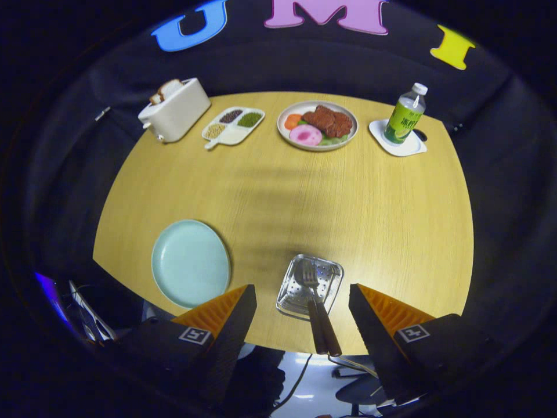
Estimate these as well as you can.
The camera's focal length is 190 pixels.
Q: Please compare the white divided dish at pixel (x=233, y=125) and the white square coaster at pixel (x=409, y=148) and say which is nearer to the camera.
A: the white square coaster
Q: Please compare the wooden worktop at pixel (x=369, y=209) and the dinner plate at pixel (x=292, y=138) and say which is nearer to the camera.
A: the wooden worktop
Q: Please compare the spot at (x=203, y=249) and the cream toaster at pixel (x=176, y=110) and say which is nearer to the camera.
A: the spot at (x=203, y=249)
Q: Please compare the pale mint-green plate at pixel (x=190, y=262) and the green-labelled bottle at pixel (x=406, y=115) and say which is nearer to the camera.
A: the green-labelled bottle
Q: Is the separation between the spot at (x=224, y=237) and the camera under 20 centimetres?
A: no
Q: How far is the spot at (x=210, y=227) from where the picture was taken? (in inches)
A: roughly 15.3 inches
